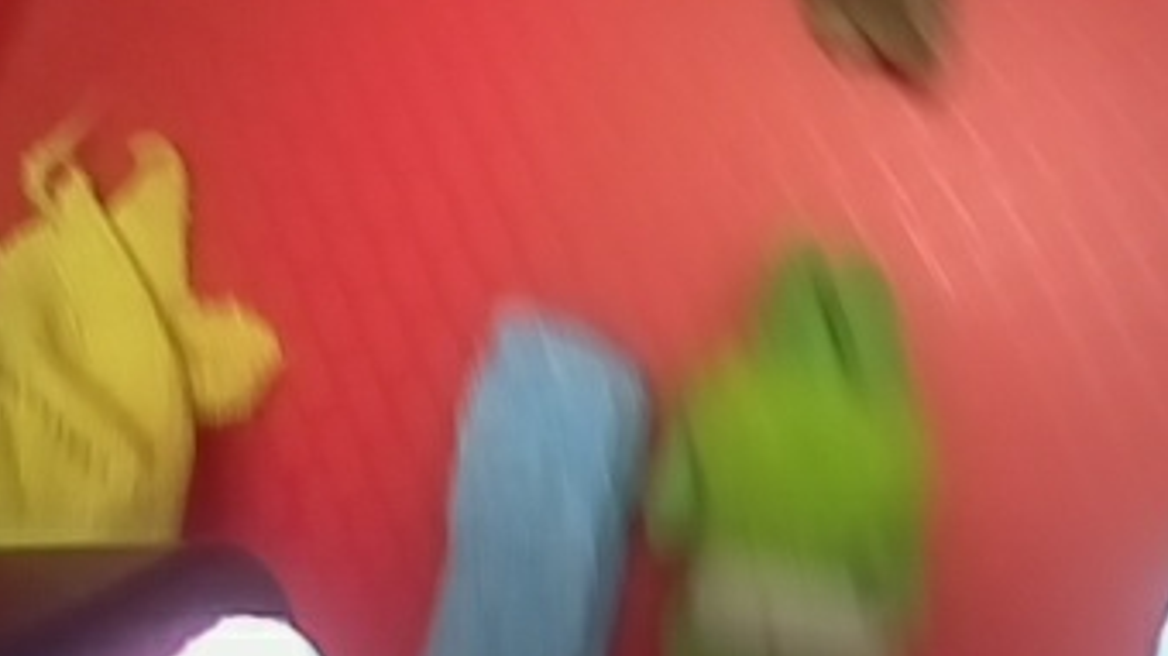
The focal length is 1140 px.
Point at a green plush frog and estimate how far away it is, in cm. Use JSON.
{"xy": [784, 496], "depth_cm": 16.8}
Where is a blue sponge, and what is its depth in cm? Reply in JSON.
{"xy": [547, 461], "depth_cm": 18.6}
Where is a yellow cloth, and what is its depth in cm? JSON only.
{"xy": [53, 396], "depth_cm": 18.4}
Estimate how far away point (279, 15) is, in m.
0.219
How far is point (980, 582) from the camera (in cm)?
19.6
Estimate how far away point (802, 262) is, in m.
0.175
